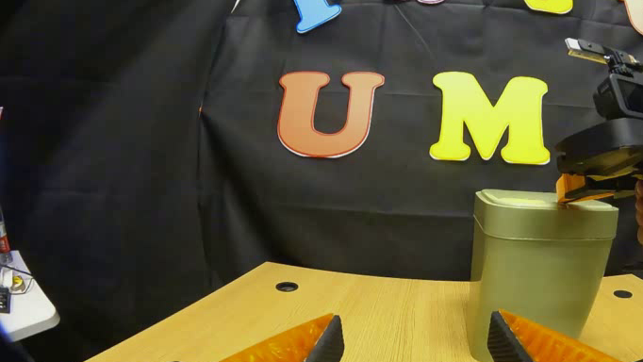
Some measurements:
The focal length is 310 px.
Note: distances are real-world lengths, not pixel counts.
* **range pixel <348, 157> to pixel <223, 222>:** 17.2 in
* **sensor-to-pixel <563, 26> distance:** 23.8 in
* **depth offset pixel <223, 222> relative to pixel <434, 205>:** 6.1 in
* **depth reading for pixel <344, 11>:** 31.7 in
* **pixel <434, 205> / pixel <563, 26> distance:** 31.2 in
* **pixel <460, 278> camera distance:** 27.8 in
